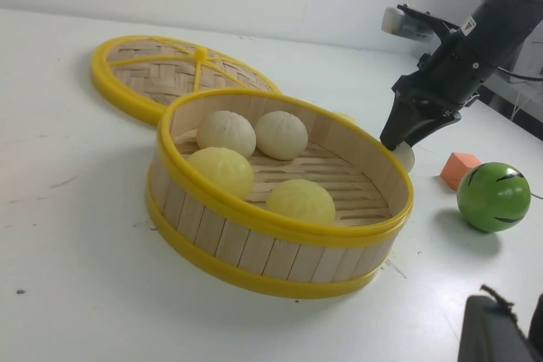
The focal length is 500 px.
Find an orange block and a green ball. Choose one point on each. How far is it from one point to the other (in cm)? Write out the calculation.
Orange block: at (463, 161), depth ≈ 61.4 cm
Green ball: at (492, 190), depth ≈ 52.0 cm
Gap in the image plane ≈ 3.8 cm
Depth gap = 61.4 - 52.0 = 9.4 cm
Total distance = √(gap in the image plane² + depth gap²) = √(3.8² + 9.4²) = 10.1 cm
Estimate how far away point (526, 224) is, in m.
0.618
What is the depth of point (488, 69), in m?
0.482
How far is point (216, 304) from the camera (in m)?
0.341
